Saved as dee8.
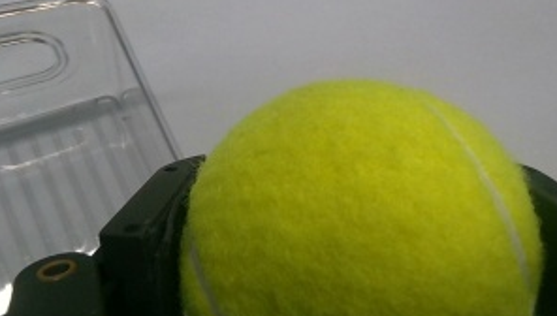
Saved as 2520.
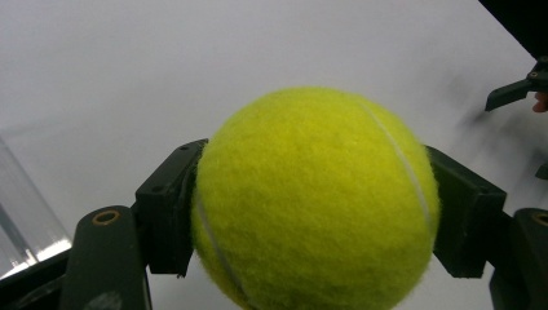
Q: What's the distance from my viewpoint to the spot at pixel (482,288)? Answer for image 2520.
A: Estimated at 26.1 centimetres.
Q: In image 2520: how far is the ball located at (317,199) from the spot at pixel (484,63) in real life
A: Around 43.8 centimetres, point to point.
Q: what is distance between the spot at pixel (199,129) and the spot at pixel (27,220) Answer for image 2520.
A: That's roughly 12.3 centimetres.
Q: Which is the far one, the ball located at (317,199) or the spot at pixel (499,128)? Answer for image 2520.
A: The spot at pixel (499,128) lies farther out.
